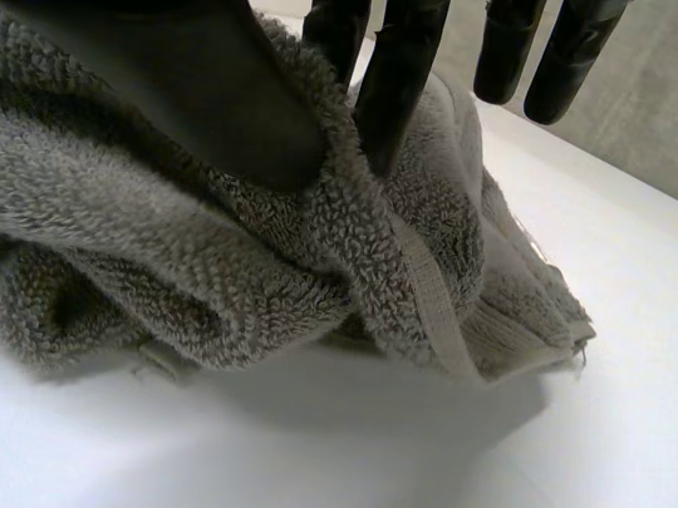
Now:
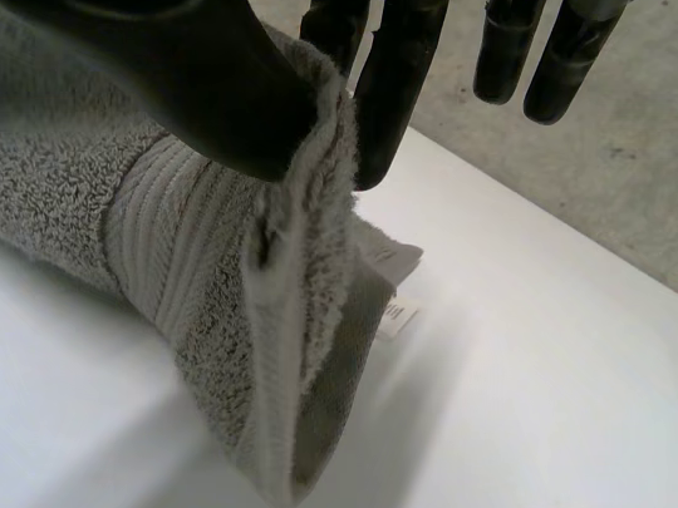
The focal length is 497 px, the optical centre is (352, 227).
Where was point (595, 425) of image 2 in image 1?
out of view
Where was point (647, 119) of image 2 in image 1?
out of view
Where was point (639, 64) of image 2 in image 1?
out of view
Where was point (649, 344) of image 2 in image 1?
out of view
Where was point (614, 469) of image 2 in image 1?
out of view
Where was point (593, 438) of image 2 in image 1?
out of view
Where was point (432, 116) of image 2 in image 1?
out of view
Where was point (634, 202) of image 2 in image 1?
out of view
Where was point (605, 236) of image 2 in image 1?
out of view
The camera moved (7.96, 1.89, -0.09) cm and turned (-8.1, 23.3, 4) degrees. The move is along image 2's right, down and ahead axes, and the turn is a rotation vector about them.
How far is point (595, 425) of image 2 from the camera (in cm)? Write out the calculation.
In image 1: out of view, so can't triangulate
Depth ≈ 34.5 cm
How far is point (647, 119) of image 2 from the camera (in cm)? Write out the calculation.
In image 1: out of view, so can't triangulate
Depth ≈ 56.6 cm
